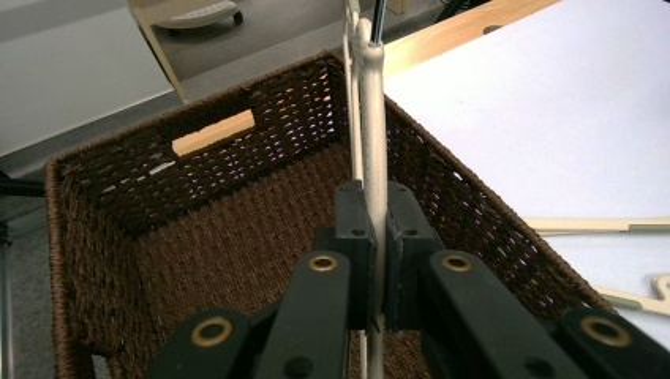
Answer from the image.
* **closer to viewer the surface at 500,157 vs the surface at 490,247:** The surface at 490,247
* **the surface at 376,158 distance from lens:** 8.7 centimeters
* **the surface at 71,86 distance to camera:** 113.9 centimeters
* **extra depth of the surface at 92,22 over the surface at 57,163:** 80.1 centimeters
* **direct distance the surface at 92,22–the surface at 71,86:** 22.8 centimeters
* **the surface at 560,46 distance to camera:** 50.2 centimeters
* **direct distance the surface at 500,157–the surface at 376,158:** 35.1 centimeters
